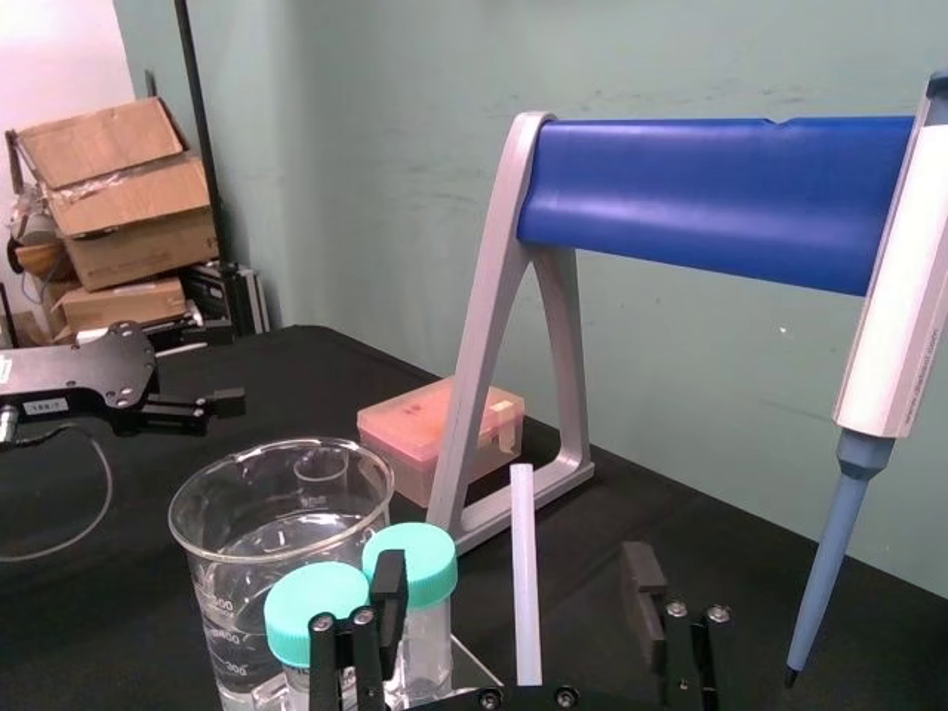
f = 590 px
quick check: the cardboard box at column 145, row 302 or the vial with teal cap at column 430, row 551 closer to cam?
vial with teal cap

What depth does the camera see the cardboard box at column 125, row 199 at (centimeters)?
155.9

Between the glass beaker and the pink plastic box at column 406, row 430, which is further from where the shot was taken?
pink plastic box

